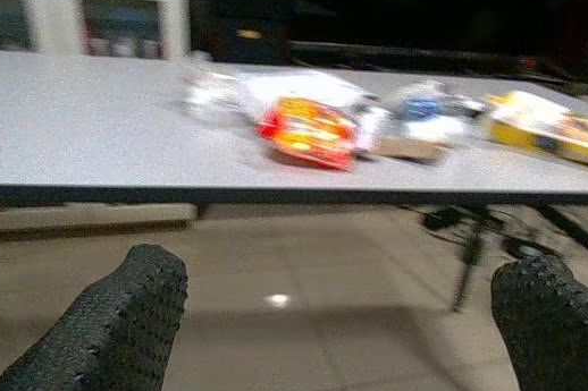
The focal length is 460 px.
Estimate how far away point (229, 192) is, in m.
0.436
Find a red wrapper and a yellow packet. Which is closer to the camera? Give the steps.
Red wrapper: at (309, 132), depth ~ 50.0 cm
Yellow packet: at (563, 134), depth ~ 59.5 cm
Compare the depths: 50.0 < 59.5
Closer to the camera: red wrapper
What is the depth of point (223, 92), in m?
0.625
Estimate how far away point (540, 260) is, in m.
0.090
